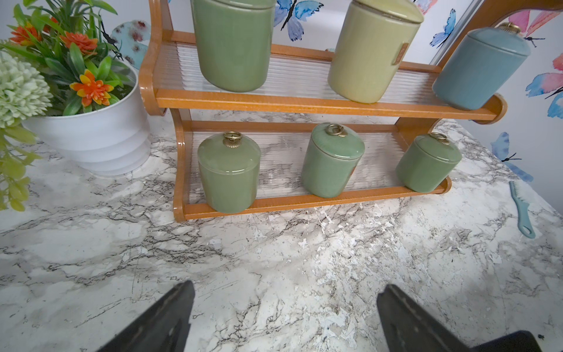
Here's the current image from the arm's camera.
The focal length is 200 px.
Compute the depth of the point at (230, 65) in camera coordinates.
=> approx. 7.4 inches
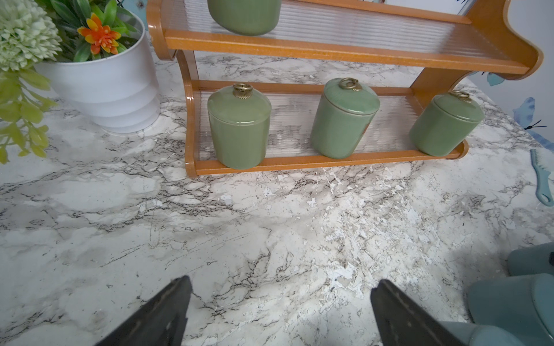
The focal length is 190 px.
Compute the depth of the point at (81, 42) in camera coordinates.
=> approx. 8.3 inches
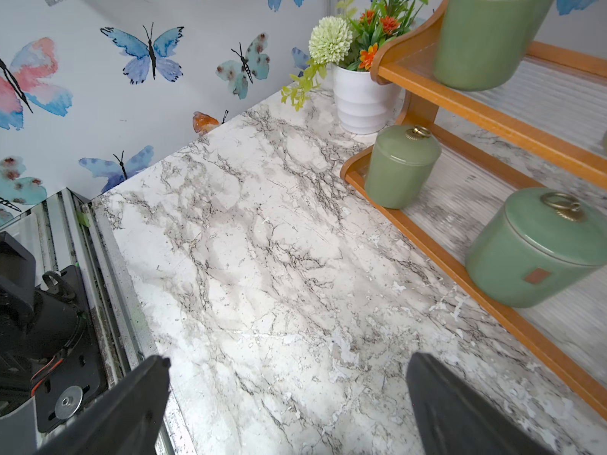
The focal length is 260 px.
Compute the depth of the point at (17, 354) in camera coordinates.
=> approx. 9.8 inches
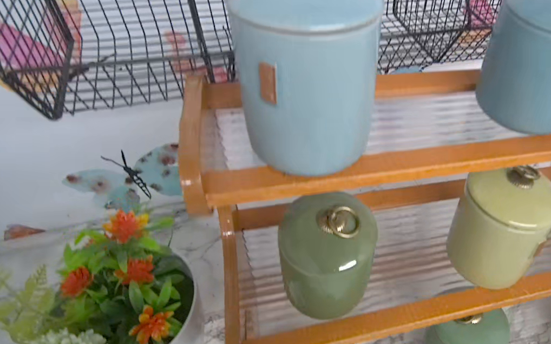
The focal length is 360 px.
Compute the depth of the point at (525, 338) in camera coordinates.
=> approx. 15.6 inches
